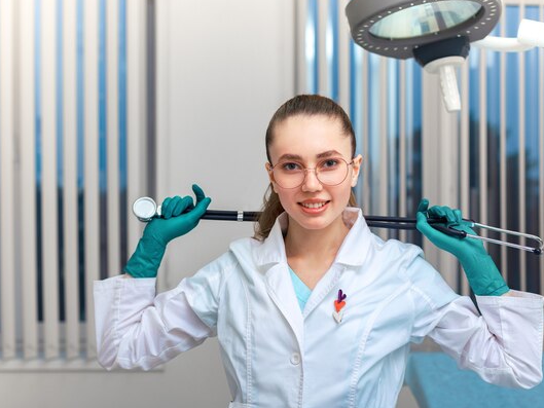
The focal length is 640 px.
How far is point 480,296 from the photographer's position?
1.18 meters

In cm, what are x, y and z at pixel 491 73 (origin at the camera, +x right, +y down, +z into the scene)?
(83, -50, 243)

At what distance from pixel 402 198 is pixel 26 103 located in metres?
1.43

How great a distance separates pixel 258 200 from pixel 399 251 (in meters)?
1.07

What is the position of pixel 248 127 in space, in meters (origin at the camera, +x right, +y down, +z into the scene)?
(-0.08, -0.27, 2.27)

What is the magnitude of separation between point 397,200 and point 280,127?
4.25 feet

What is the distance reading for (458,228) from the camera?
1.23 m

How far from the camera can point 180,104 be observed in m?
2.27

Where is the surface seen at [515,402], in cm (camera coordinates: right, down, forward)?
(61, 50, 159)

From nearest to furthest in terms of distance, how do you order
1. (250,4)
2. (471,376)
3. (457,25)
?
(457,25) < (471,376) < (250,4)

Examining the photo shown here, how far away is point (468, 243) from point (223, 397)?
4.60 feet

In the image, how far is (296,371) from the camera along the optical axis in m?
1.14

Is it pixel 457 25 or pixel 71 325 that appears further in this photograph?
pixel 71 325

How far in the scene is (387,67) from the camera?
2390 millimetres

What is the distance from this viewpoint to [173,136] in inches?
89.5

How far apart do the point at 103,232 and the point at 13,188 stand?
14.3 inches

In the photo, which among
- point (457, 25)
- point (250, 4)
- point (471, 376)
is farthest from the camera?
point (250, 4)

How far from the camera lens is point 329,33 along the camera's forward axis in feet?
7.85

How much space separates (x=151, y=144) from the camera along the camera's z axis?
244 cm

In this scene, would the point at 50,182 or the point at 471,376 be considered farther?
the point at 50,182

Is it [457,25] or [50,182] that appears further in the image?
[50,182]

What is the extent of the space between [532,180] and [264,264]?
1.57m

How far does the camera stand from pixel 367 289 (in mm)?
1192
